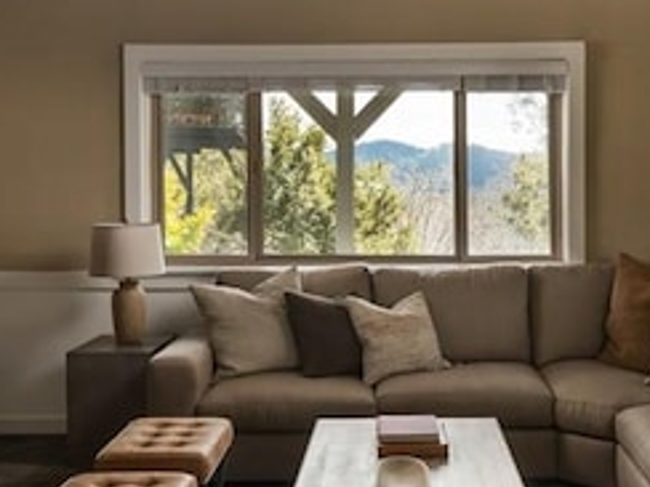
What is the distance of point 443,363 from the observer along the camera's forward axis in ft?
13.4

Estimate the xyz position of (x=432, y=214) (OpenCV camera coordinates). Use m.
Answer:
(0.60, -0.16, 4.78)

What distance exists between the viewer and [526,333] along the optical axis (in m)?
4.28

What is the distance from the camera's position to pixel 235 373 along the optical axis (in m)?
4.04

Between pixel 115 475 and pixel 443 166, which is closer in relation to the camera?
pixel 115 475

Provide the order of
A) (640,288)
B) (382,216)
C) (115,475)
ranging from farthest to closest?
(382,216)
(640,288)
(115,475)

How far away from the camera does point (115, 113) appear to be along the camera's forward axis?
480cm

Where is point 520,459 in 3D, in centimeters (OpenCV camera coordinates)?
(84, 92, 373)

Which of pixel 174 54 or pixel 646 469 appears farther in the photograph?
pixel 174 54

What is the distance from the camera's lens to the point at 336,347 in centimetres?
401

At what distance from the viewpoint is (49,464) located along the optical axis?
14.3 ft

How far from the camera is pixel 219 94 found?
4.82 metres

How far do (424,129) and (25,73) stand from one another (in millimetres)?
2155

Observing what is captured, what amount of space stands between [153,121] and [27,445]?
1.79 metres

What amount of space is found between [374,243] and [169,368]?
4.88 ft

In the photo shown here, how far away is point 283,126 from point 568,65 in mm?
1566

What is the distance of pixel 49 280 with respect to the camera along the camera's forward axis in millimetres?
4821

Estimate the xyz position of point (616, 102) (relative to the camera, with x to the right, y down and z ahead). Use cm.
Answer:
(157, -76, 455)

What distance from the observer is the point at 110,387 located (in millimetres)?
4099

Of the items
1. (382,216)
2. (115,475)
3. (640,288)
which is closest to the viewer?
(115,475)

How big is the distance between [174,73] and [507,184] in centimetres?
189

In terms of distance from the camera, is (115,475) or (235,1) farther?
(235,1)

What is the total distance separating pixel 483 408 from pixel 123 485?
65.3 inches
